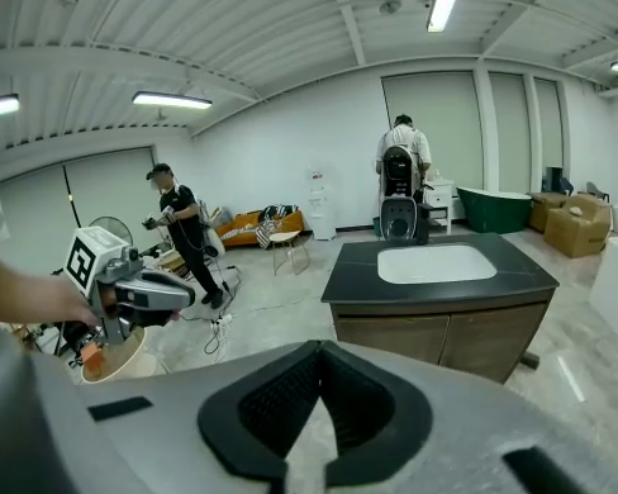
Along the camera's viewing axis, the spot at pixel x=438, y=100 is 2.26 m out.
The spot at pixel x=356, y=117 has a depth from the camera of 2.76 m.
Relative to the camera, the spot at pixel x=340, y=174 sits at a depth of 3.22 m.
